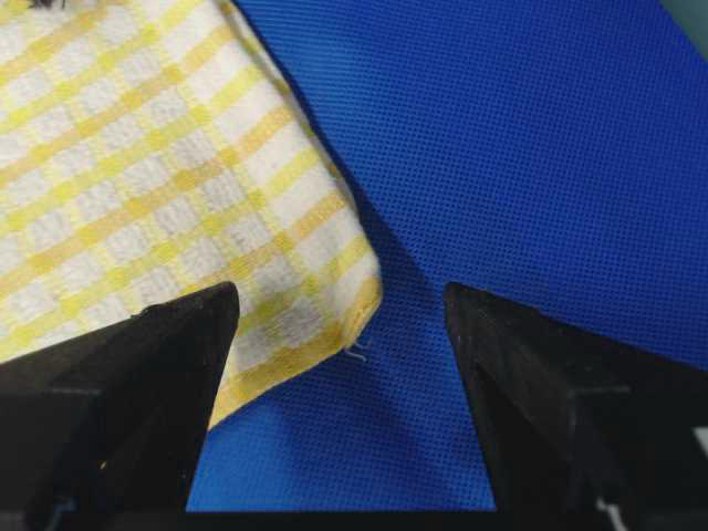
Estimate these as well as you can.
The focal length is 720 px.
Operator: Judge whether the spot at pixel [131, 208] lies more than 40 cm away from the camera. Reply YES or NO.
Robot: NO
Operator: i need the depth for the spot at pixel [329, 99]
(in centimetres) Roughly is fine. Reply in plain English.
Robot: Relative to the camera, the spot at pixel [329, 99] sits at a depth of 19 cm.
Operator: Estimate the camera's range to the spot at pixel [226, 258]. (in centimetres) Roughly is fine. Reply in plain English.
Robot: The distance from the camera to the spot at pixel [226, 258] is 18 cm.
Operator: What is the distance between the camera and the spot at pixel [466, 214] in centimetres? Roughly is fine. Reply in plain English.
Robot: The range from the camera to the spot at pixel [466, 214] is 19 cm.
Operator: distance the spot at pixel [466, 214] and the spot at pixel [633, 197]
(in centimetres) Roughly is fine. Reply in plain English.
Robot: The real-world distance between the spot at pixel [466, 214] and the spot at pixel [633, 197] is approximately 4 cm.
